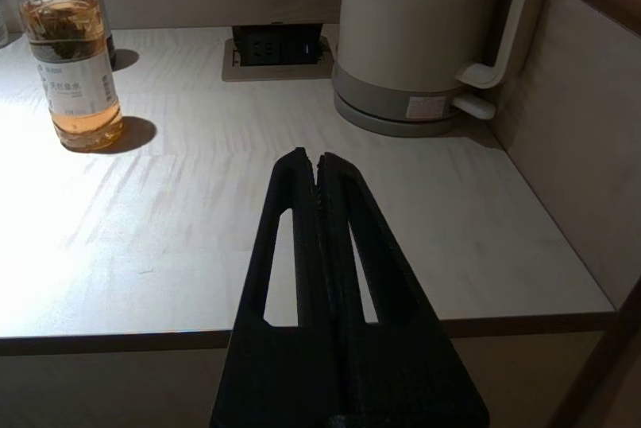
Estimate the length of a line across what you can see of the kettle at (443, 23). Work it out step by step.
Actual size ~ 16.7 cm
Edges: (342, 4), (530, 40)
Size in pixels = sqrt((530 - 342)**2 + (40 - 4)**2) = 191 px
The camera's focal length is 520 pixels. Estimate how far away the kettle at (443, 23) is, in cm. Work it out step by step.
Distance from the camera = focal length * actual size / size in pixels = 520 * 16.7 / 191 = 45.5 cm
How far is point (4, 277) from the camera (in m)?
0.361
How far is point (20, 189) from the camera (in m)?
0.441
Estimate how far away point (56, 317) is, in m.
0.332
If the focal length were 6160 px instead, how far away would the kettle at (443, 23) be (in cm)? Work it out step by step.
Distance from the camera = focal length * actual size / size in pixels = 6160 * 16.7 / 191 = 538.6 cm
